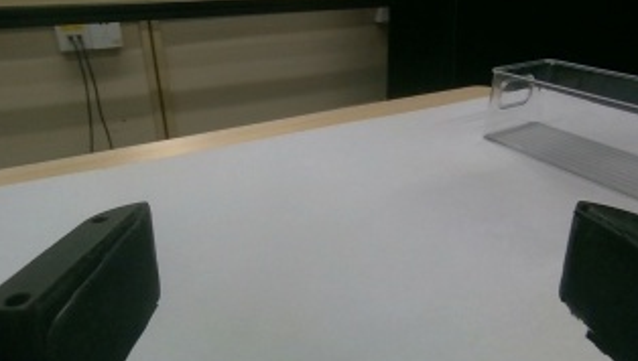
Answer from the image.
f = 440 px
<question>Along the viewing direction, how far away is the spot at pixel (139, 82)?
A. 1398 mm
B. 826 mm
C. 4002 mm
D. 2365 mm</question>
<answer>A. 1398 mm</answer>
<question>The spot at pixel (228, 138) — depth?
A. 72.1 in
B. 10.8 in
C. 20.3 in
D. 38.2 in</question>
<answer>C. 20.3 in</answer>
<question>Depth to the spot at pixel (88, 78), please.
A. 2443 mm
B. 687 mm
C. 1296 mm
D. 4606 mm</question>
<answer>C. 1296 mm</answer>
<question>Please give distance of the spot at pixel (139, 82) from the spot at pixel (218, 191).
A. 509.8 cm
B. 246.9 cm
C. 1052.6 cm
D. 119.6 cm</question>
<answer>D. 119.6 cm</answer>
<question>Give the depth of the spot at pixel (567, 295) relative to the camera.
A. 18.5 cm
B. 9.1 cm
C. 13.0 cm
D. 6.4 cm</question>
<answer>B. 9.1 cm</answer>
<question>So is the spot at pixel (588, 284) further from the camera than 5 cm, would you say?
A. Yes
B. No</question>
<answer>A. Yes</answer>
